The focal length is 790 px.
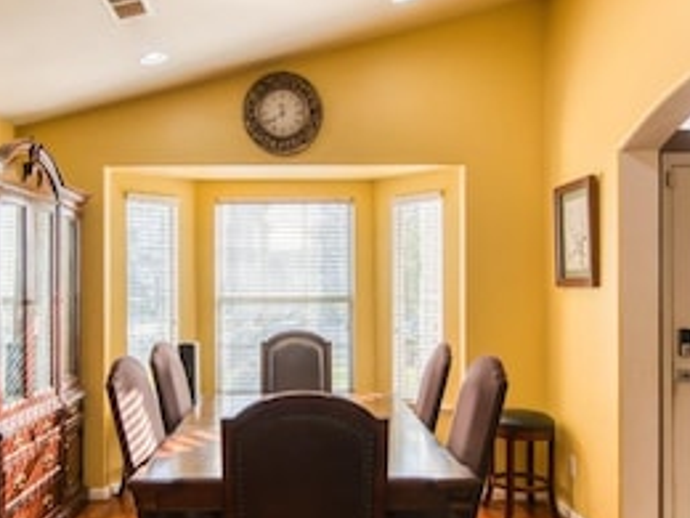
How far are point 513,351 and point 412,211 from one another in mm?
1293

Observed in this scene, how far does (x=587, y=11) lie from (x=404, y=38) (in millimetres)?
1162

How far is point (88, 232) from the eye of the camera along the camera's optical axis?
5105 millimetres

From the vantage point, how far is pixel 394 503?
261 cm

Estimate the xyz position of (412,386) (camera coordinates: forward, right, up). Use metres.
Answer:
(5.84, 0.48, -0.95)

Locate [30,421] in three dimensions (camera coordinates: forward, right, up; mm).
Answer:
(3888, -1630, -839)

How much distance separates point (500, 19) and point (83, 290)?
3.23m

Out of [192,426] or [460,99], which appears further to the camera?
[460,99]

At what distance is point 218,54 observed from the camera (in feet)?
15.4

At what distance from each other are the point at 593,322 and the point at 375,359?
198cm

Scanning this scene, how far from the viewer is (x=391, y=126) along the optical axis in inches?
208

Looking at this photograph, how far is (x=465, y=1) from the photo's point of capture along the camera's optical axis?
5043 mm

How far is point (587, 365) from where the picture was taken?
456cm

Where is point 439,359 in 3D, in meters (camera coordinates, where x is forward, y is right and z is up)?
(4.18, 0.48, -0.54)

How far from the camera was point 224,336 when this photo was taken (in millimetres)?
5957

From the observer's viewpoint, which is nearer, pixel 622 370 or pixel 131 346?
pixel 622 370

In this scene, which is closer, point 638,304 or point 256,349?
point 638,304

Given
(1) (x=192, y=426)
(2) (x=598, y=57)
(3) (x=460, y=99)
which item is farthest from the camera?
(3) (x=460, y=99)

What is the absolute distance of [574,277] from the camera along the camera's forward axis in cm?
474

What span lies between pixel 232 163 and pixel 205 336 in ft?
4.74

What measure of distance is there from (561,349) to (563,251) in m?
0.61

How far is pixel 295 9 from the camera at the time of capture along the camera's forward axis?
14.1 ft

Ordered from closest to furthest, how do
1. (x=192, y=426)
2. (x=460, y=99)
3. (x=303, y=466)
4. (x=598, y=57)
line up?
(x=303, y=466)
(x=192, y=426)
(x=598, y=57)
(x=460, y=99)
